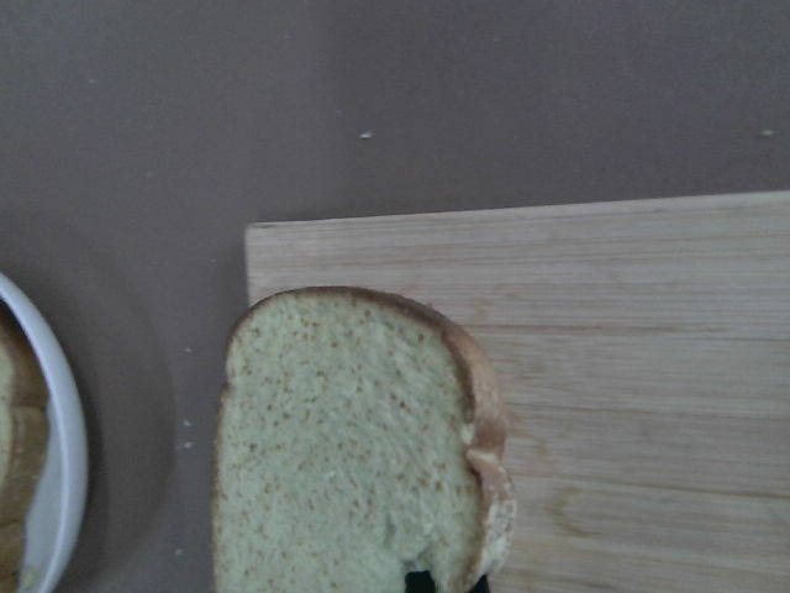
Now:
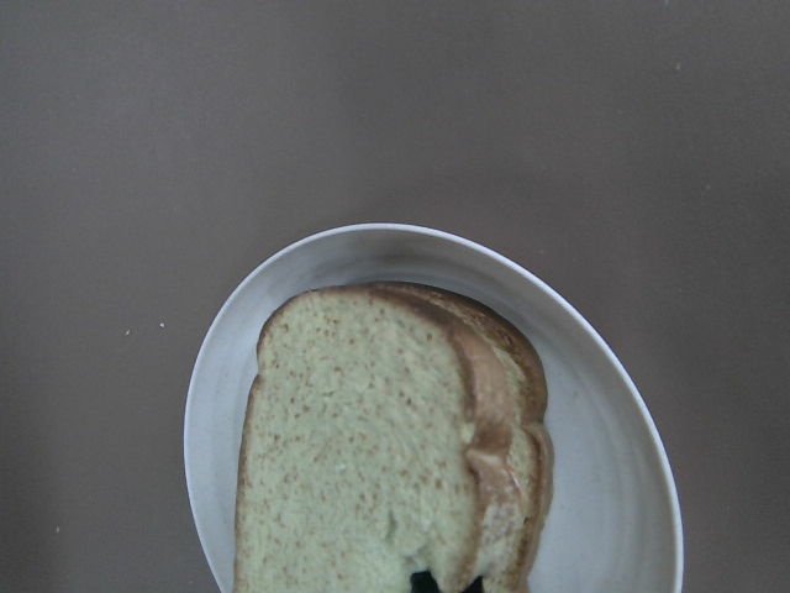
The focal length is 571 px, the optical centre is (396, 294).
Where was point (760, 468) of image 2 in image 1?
[153, 459]
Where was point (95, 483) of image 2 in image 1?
out of view
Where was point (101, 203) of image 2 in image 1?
out of view
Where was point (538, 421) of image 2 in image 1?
[24, 406]
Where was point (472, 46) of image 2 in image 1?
[38, 117]
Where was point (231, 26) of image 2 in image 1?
out of view
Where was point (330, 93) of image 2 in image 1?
out of view
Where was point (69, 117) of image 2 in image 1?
out of view
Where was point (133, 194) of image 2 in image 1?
out of view
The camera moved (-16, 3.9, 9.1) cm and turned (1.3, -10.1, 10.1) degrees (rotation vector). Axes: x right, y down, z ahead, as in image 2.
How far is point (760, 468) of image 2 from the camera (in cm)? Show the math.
Same point in image 1: (153, 459)
Lens distortion: small
Without the rotation = (153, 459) rotated by (-1.3, 10.1, -10.1) degrees = (294, 494)
Shift in x = 294 - 760 = -466 px
Pixels from centre = 294 - 396 = -102 px
Depth = (focal length · move right - pixels from centre · move ahead) / shift = (571 · (-16) - (-102) · 9.1) / (-466) = (-9136 - (-928.2)) / (-466) = -8207.8 / (-466) = 17.6 cm
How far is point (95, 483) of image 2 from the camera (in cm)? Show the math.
Same point in image 1: out of view, so can't triangulate
Depth ≈ 33.8 cm
